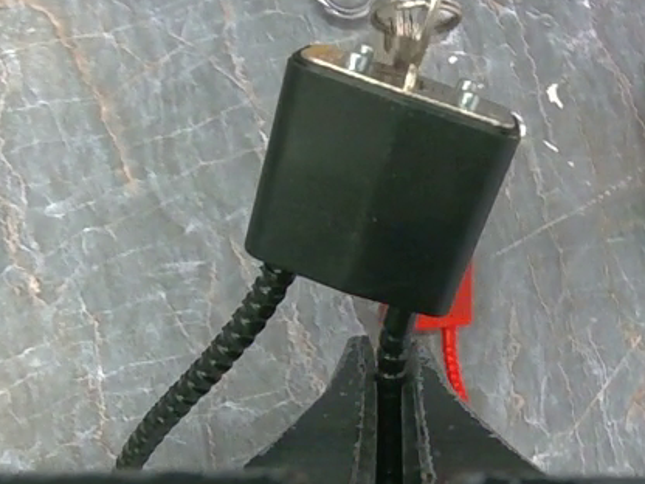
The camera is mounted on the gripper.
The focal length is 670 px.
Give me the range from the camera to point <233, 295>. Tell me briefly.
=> Point <233, 295> has a depth from the camera of 24.0 centimetres.
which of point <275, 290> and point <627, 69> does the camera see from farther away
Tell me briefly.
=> Of point <275, 290> and point <627, 69>, the one farther from the camera is point <627, 69>.
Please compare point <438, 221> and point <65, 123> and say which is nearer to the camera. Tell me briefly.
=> Between point <438, 221> and point <65, 123>, the one more in the foreground is point <438, 221>.
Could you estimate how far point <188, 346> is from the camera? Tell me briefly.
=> Measured from the camera, point <188, 346> is 23.5 centimetres away.
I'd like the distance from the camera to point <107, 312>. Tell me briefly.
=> Point <107, 312> lies at roughly 22.7 centimetres from the camera.
